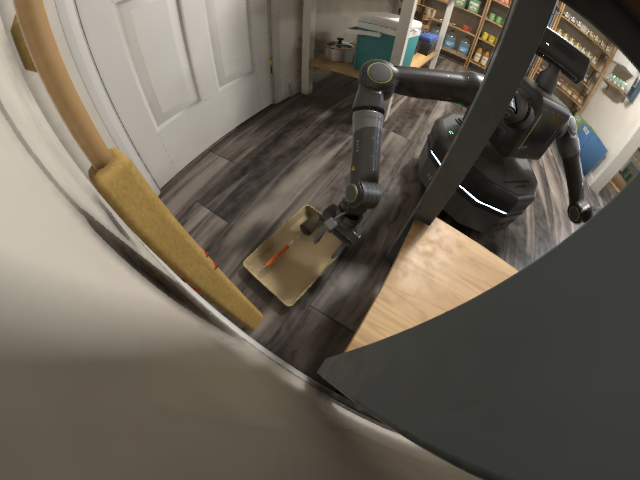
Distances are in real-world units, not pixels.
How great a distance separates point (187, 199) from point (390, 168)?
2.814 ft

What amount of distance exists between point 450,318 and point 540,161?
2128 mm

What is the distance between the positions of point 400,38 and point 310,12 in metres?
0.48

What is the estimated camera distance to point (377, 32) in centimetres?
82.8

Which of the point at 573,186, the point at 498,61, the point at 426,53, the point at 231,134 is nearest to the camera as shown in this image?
the point at 498,61

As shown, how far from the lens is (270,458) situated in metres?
0.06

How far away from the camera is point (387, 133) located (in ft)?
3.69

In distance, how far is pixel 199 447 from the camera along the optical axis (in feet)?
0.14

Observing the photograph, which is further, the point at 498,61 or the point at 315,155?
the point at 315,155

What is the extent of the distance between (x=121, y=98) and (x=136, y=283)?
2.525 ft

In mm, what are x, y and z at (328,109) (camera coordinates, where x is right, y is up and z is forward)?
(47, 723, 1204)

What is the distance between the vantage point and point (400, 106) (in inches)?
51.06

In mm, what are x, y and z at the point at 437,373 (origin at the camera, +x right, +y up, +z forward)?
(35, -40, 59)

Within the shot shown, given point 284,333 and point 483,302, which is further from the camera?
point 284,333

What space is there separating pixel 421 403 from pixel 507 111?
70.8cm

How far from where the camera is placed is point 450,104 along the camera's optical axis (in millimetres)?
1427

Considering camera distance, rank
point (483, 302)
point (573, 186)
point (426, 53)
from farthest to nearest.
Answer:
1. point (426, 53)
2. point (573, 186)
3. point (483, 302)

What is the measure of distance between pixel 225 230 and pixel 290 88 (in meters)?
0.97

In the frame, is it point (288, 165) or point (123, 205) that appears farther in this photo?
point (288, 165)

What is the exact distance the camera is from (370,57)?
971 mm

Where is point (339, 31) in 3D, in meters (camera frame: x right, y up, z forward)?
(0.134, 1.437, 1.224)

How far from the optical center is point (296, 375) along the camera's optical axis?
50.7 centimetres

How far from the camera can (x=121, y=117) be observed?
21.19 inches
